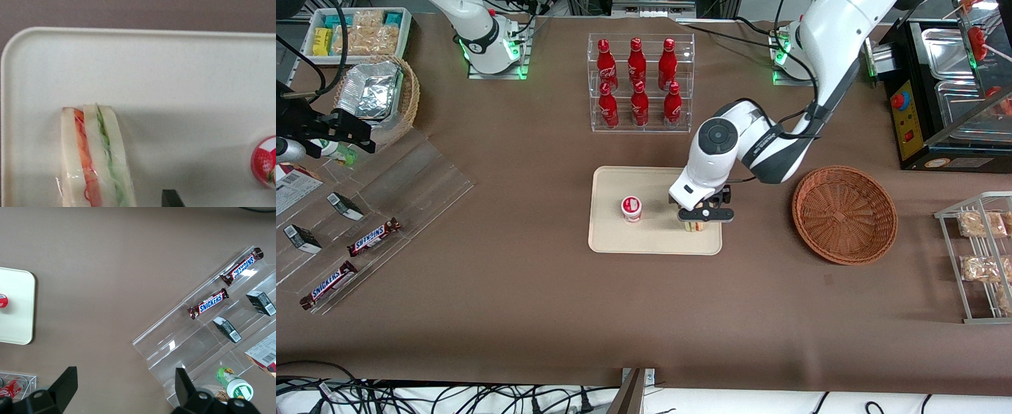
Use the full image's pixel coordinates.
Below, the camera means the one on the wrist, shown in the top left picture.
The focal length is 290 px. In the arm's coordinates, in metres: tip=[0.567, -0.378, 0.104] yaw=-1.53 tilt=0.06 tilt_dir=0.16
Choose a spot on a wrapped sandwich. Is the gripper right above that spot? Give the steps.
Wrapped sandwich: at (98, 189)
Where the gripper would land: (79, 165)
Gap right in the image: about 0.013 m
Gap up in the image: about -0.012 m
Image right, in the arm's axes = (cos(yaw), sin(yaw)) = (cos(-1.53), sin(-1.53)) = (0.041, -0.999)
Image up, in the arm's axes = (-sin(yaw), cos(yaw)) = (0.999, 0.041)
Move = gap right * image right + gap up * image up = 0.013 * (0.041, -0.999) + (-0.012) * (0.999, 0.041) = (-0.011, -0.013) m
Goal = tip + move = (0.567, -0.378) + (-0.011, -0.013) = (0.556, -0.391) m
Length of the move = sqrt((-0.011)^2 + (-0.013)^2) = 0.017 m
Lined up (within 0.02 m)? 0.017 < 0.02, so yes
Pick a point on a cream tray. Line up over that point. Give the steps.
Cream tray: at (190, 79)
Where the gripper would land: (79, 165)
Gap right in the image: about 0.097 m
Gap up in the image: about 0.050 m
Image right, in the arm's axes = (cos(yaw), sin(yaw)) = (cos(-1.53), sin(-1.53)) = (0.041, -0.999)
Image up, in the arm's axes = (-sin(yaw), cos(yaw)) = (0.999, 0.041)
Move = gap right * image right + gap up * image up = 0.097 * (0.041, -0.999) + 0.050 * (0.999, 0.041) = (0.054, -0.095) m
Goal = tip + move = (0.567, -0.378) + (0.054, -0.095) = (0.621, -0.473) m
Length of the move = sqrt(0.054^2 + (-0.095)^2) = 0.109 m
Lined up to begin with (within 0.02 m)? 0.109 >= 0.02, so no
